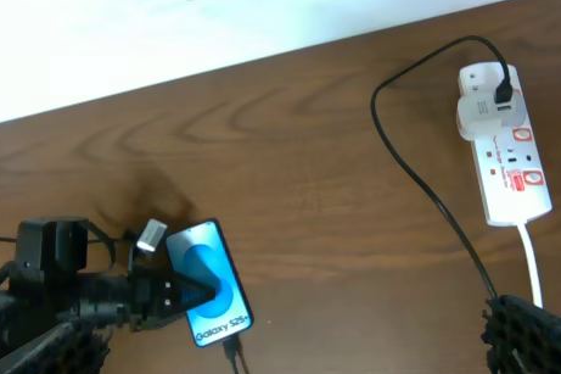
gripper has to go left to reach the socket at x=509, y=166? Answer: no
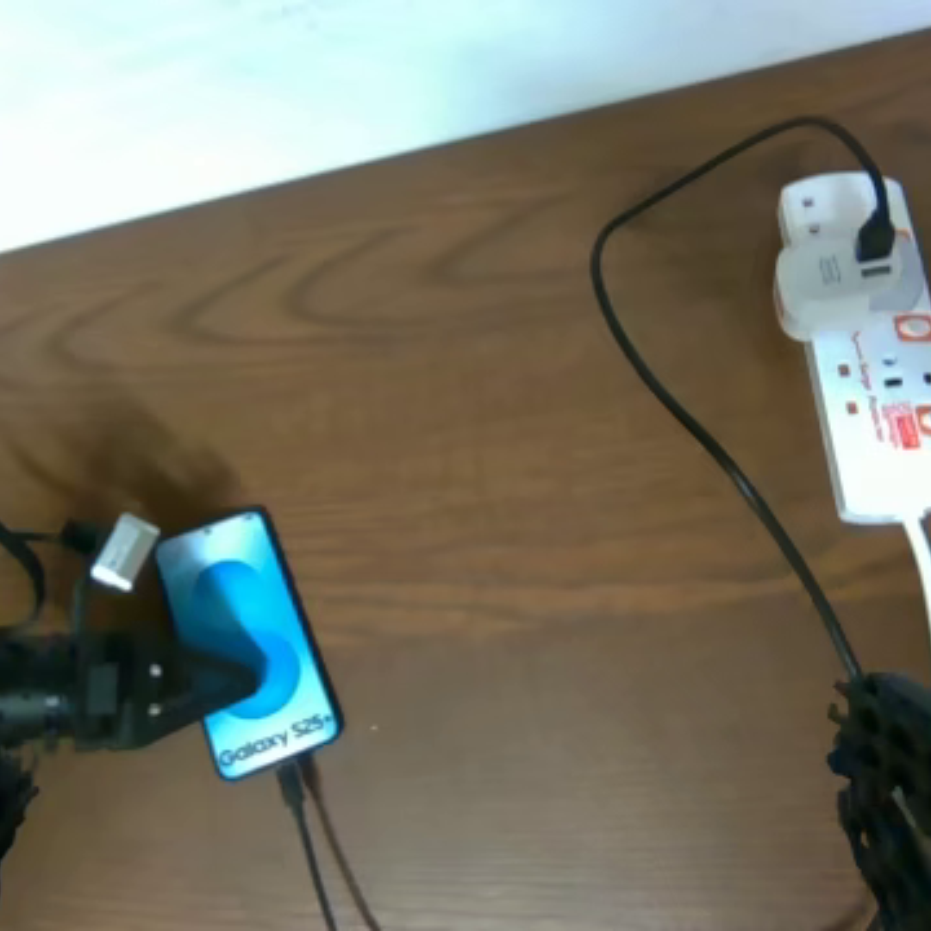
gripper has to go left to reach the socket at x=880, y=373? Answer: no
